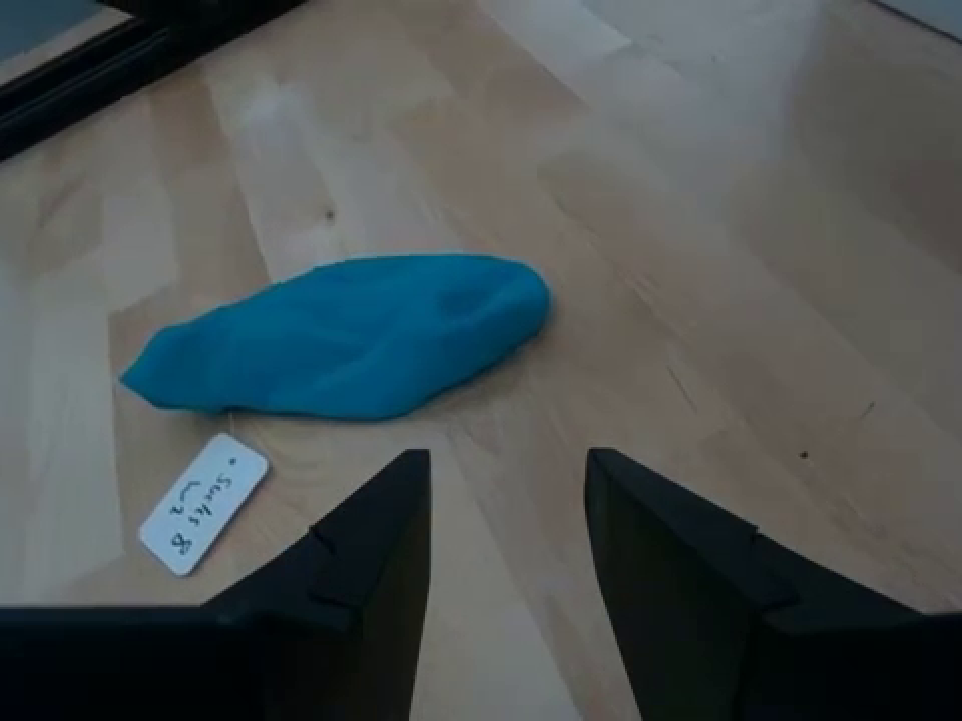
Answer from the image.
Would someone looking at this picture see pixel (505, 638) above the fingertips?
No.

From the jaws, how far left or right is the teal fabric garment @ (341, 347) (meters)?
0.052 meters left or so.

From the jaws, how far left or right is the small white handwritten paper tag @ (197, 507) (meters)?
0.108 meters left or so.

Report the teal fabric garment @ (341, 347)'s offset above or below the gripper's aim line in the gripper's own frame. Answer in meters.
You'd move 0.030 meters down.

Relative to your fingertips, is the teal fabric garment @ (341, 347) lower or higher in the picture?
The teal fabric garment @ (341, 347) is higher in the picture.

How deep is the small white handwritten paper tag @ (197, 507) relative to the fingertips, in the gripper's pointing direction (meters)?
Looks like 0.124 meters.

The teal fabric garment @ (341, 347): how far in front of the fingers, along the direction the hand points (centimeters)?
It's 15.2 centimeters.

